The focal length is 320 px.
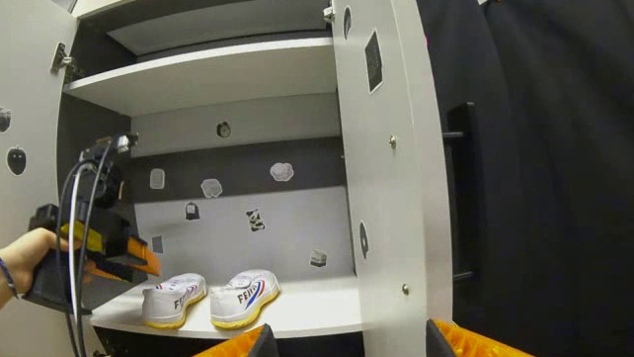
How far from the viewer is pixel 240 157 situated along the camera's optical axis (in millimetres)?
684

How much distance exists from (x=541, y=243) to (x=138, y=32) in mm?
1324

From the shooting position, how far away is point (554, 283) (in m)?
0.770

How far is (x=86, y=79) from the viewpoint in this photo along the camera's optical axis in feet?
1.418

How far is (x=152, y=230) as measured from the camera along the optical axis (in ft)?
2.237

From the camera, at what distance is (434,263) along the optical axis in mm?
146

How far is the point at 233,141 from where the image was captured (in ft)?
2.235

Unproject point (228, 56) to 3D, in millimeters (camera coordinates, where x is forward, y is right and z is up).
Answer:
(451, -141, 214)

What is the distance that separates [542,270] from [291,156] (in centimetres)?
91.0

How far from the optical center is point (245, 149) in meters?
0.684

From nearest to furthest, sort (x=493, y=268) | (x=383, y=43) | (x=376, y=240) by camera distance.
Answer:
(x=383, y=43) < (x=376, y=240) < (x=493, y=268)

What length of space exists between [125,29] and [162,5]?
0.407ft

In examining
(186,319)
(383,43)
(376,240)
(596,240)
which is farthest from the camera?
(596,240)

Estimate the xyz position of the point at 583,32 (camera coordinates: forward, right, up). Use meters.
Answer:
(0.605, 0.789, 0.511)

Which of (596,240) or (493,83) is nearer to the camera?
(596,240)

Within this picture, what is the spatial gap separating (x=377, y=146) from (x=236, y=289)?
378 mm

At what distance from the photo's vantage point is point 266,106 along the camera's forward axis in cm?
68.5

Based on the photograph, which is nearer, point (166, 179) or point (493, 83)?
point (166, 179)

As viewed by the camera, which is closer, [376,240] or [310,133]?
[376,240]

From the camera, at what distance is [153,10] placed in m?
0.483

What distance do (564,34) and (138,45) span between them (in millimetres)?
1223

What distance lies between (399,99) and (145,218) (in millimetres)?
712

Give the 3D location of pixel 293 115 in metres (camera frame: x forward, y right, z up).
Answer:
(0.681, -0.052, 0.156)
